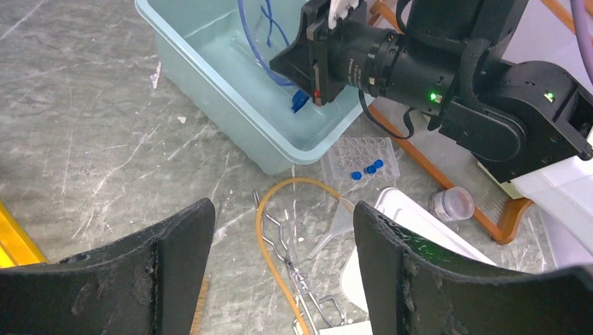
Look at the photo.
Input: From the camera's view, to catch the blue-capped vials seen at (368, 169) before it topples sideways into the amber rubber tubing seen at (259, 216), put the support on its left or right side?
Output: left
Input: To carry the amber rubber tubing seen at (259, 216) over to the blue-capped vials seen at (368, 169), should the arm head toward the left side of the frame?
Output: no
